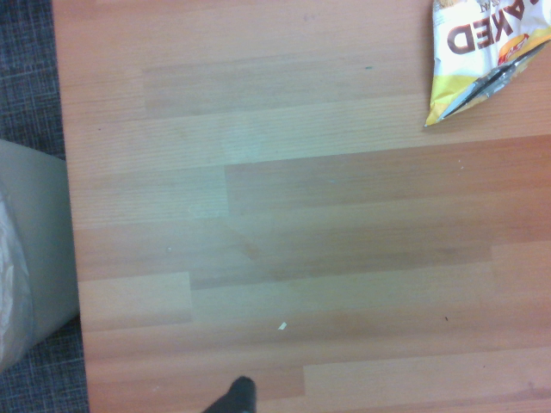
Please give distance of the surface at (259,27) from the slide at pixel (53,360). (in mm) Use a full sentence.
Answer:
I don't see a slide.
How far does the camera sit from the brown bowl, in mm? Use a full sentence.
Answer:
No brown bowl in view, so I can't say.
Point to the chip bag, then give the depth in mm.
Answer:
(487,57), 393 mm
